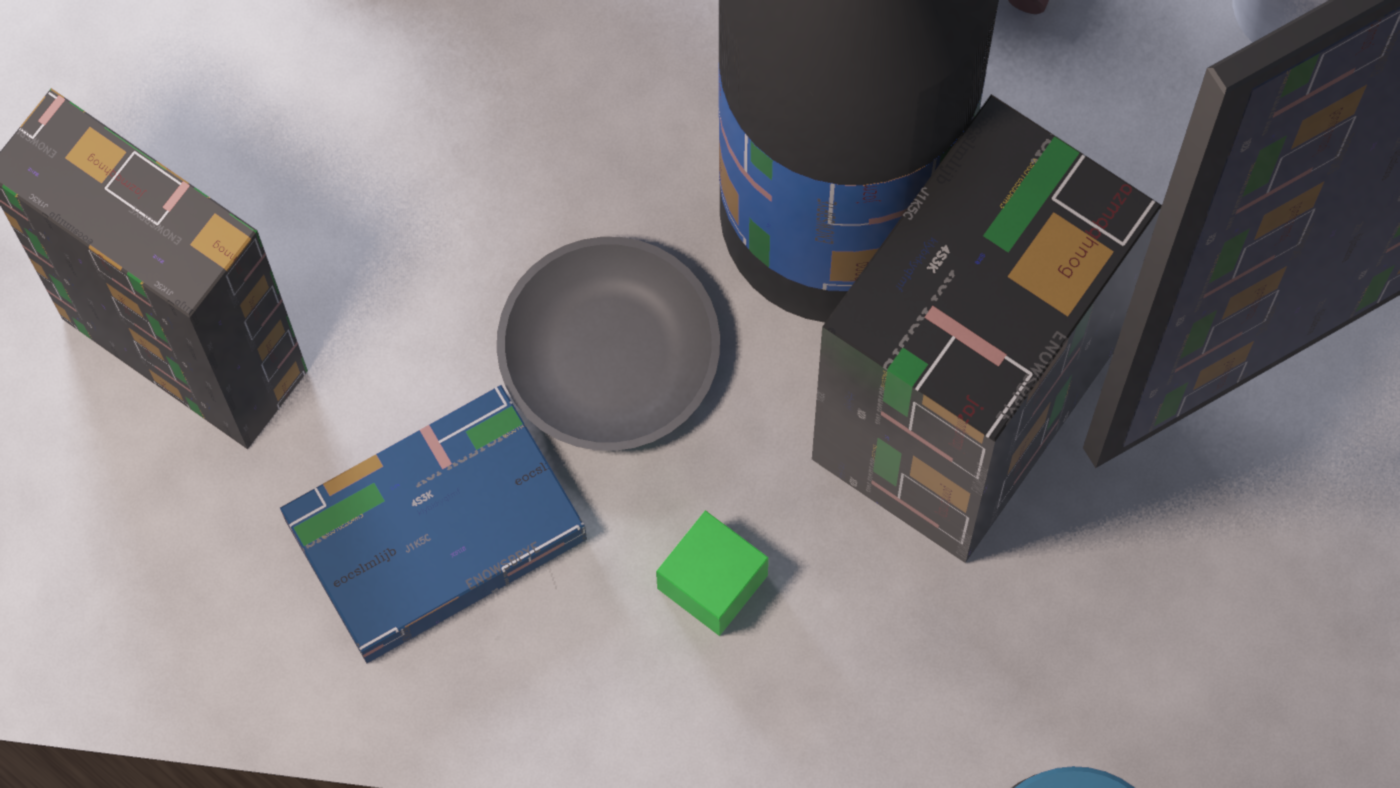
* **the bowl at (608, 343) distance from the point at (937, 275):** 0.20 m
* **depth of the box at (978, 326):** 1.28 m
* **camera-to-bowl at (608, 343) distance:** 1.45 m
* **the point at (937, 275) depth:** 1.29 m
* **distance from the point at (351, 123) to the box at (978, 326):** 0.30 m
